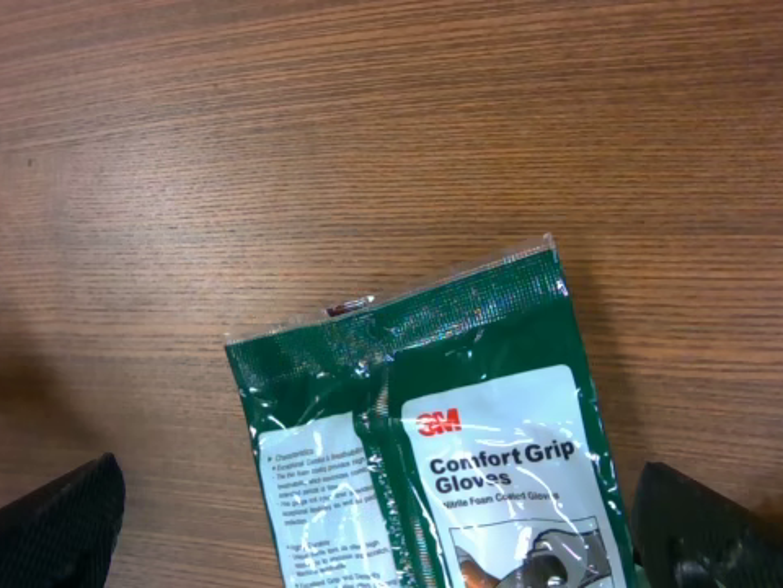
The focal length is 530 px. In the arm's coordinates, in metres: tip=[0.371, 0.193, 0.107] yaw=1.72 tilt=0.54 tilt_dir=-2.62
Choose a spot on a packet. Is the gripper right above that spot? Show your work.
Packet: at (436, 467)
Spot straight below the gripper: (435, 410)
Gap right in the picture ≈ 0.000 m
Gap up in the picture ≈ -0.019 m
Picture right, in the arm's axes = (cos(yaw), sin(yaw)) = (cos(1.72), sin(1.72)) = (-0.149, 0.989)
Picture up, in the arm's axes = (-sin(yaw), cos(yaw)) = (-0.989, -0.149)
Move = gap right * picture right + gap up * picture up = 0.000 * (-0.149, 0.989) + (-0.019) * (-0.989, -0.149) = (0.019, 0.003) m
New position = tip + move = (0.371, 0.193) + (0.019, 0.003) = (0.390, 0.196) m
Length of the move = sqrt(0.019^2 + 0.003^2) = 0.019 m
Lined up (within 0.02 m)? 0.019 < 0.02, so yes
